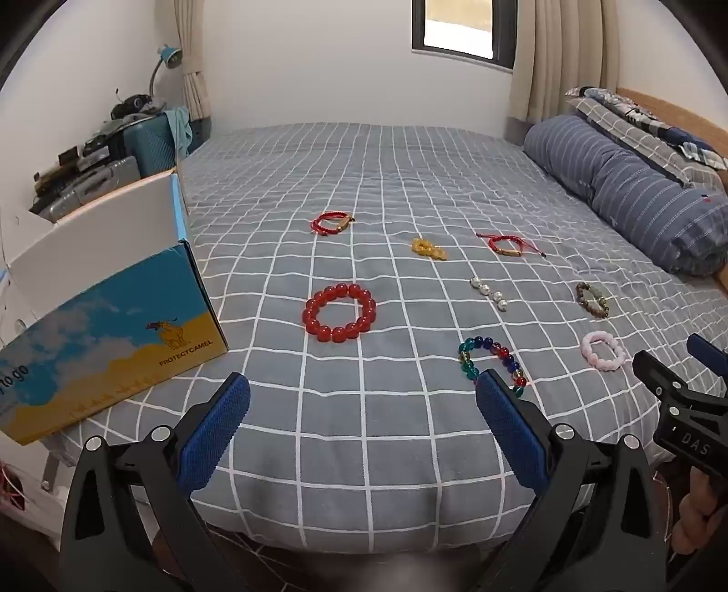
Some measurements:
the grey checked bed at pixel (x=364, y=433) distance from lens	18.2 cm
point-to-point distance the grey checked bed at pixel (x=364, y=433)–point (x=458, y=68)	138.5 cm
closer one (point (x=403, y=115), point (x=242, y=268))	Point (x=242, y=268)
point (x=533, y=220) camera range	49.0 cm
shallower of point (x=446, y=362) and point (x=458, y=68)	Point (x=446, y=362)
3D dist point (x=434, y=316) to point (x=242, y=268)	22.8 cm
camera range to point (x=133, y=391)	17.9 cm
